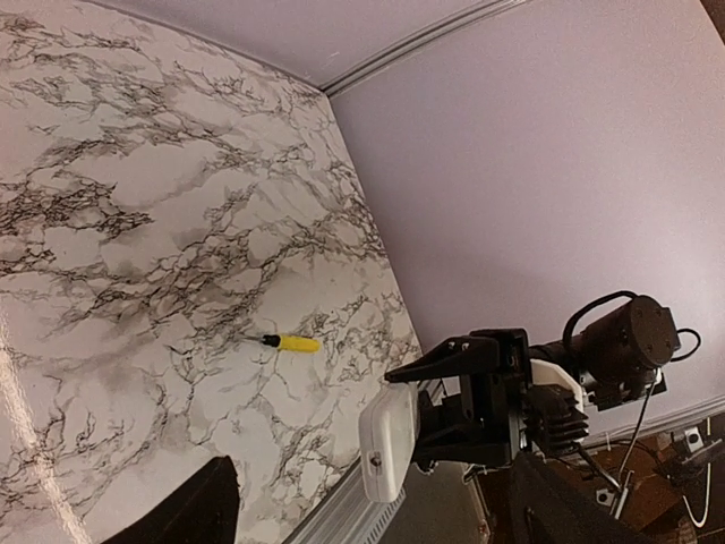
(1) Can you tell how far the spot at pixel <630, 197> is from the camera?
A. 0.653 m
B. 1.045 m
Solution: A. 0.653 m
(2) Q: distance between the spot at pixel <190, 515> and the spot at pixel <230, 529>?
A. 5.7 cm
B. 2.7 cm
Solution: B. 2.7 cm
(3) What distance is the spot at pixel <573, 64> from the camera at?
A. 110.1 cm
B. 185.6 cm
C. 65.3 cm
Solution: C. 65.3 cm
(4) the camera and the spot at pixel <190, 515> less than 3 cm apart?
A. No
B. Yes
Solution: A. No
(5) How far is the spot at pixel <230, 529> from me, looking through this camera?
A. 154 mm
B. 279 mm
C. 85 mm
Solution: C. 85 mm
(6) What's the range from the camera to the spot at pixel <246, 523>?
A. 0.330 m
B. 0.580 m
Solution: A. 0.330 m
